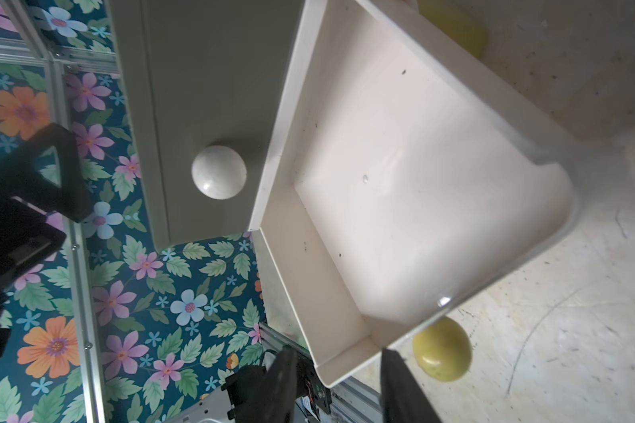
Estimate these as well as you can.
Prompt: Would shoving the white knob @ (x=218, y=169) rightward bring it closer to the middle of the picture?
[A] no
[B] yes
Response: [B]

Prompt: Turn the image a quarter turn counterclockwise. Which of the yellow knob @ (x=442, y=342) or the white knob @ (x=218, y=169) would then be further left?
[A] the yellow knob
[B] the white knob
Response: [B]

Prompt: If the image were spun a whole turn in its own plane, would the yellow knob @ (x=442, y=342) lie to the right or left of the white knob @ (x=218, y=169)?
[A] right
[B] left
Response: [A]

